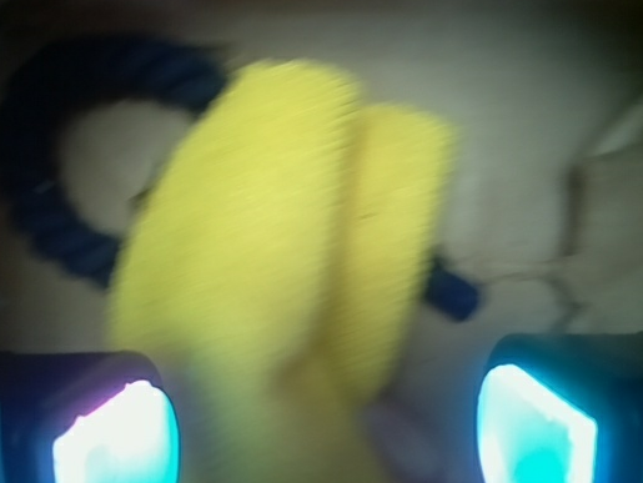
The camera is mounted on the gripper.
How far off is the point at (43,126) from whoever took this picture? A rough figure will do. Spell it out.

thirteen centimetres

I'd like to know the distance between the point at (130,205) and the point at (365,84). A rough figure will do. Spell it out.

eight centimetres

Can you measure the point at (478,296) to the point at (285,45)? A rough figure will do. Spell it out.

ten centimetres

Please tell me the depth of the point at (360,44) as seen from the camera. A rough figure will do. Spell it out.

thirteen centimetres

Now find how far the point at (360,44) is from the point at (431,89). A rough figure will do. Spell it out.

three centimetres

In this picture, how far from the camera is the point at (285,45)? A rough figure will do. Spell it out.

thirteen centimetres

